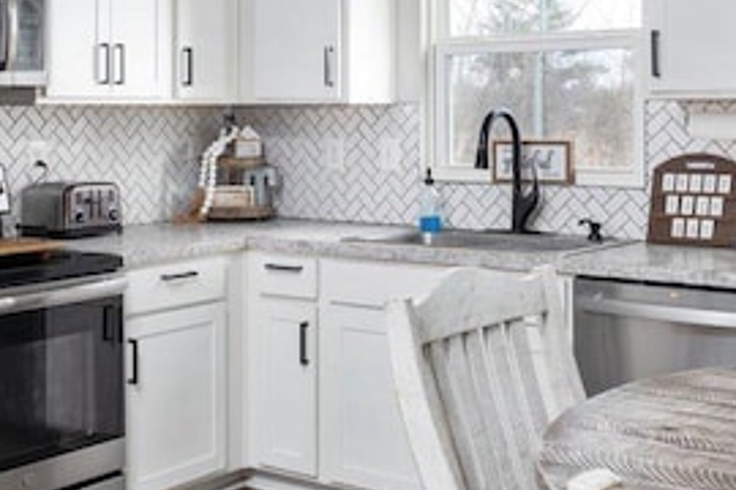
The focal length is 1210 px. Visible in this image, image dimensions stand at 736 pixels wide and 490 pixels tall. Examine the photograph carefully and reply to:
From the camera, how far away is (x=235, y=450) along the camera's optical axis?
421 centimetres

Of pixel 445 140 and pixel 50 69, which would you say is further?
pixel 445 140

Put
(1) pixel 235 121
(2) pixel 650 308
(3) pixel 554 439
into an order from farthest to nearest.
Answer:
1. (1) pixel 235 121
2. (2) pixel 650 308
3. (3) pixel 554 439

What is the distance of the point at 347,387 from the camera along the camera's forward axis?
3995 mm

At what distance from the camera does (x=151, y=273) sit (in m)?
3.82

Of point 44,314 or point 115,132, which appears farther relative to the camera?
point 115,132

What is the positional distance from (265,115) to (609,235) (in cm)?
158

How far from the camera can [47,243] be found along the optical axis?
12.0 ft

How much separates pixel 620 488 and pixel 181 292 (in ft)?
10.2

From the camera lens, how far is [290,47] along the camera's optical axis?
4.48 metres

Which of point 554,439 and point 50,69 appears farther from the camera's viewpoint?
point 50,69

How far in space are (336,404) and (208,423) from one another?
0.44m

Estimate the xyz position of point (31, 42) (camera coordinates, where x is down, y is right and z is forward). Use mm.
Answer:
(-630, -1048, 3679)

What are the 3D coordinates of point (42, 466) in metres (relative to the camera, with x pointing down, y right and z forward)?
(0.62, -0.92, 3.43)

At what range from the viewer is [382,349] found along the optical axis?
12.9 ft

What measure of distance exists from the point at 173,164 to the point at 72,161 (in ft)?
1.78

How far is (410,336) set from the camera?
171 centimetres

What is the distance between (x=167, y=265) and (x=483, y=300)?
204 cm

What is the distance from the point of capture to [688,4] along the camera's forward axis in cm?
362

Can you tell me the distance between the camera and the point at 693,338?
3332mm

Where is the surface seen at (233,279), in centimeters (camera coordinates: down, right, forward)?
(11, -46, 415)

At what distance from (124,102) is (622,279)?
70.9 inches

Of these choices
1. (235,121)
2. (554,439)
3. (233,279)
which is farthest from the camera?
(235,121)
